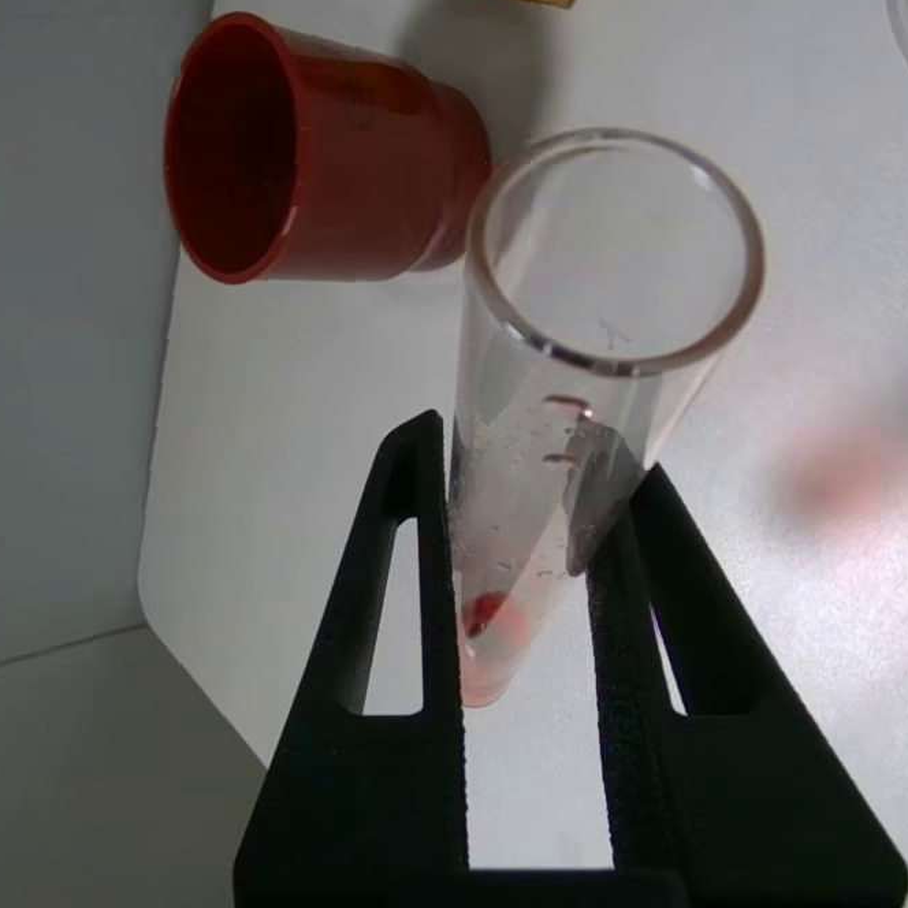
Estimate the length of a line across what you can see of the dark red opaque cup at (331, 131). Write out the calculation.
Physical size ≈ 7.7 cm
Edge pixels: (286, 278), (357, 49)
Size in the image = sqrt((357 - 286)^2 + (278 - 49)^2) = 240 px
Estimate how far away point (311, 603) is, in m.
0.44
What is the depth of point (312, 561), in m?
0.44
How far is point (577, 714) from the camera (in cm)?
32.6
